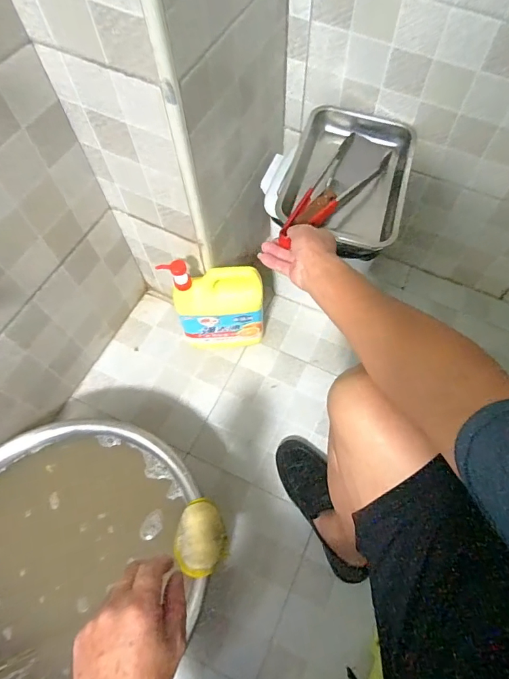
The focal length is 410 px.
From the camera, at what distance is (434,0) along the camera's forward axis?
60.0 cm

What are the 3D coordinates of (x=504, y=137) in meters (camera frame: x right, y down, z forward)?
(0.481, -0.389, 0.736)

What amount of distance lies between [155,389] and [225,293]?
33.6 cm

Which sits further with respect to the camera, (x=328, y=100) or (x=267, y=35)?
(x=328, y=100)

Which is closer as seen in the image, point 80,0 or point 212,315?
point 80,0

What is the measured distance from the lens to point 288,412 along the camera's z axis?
3.133ft

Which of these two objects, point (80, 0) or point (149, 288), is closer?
point (80, 0)

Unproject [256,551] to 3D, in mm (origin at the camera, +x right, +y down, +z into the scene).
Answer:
(8, 432, 860)

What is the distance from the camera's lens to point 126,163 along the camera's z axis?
0.682m

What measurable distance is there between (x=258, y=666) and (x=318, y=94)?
110.3 cm

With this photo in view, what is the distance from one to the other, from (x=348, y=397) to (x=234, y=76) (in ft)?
1.809

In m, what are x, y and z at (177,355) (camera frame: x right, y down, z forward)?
(-0.184, 0.036, 1.035)

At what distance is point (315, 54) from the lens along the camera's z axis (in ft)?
2.455

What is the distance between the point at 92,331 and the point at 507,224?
39.57 inches

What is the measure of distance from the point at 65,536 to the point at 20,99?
686 millimetres

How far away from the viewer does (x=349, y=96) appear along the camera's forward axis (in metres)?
0.783

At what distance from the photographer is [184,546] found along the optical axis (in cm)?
71.4

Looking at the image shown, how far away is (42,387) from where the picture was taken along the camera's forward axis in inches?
35.79

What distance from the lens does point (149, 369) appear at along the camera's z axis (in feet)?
3.370

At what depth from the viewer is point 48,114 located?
2.071 ft

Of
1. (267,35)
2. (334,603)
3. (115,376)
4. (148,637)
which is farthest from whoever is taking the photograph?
(115,376)

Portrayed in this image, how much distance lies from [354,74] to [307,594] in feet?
3.311

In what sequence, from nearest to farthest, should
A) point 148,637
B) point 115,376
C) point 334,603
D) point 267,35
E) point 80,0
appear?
point 148,637
point 80,0
point 267,35
point 334,603
point 115,376
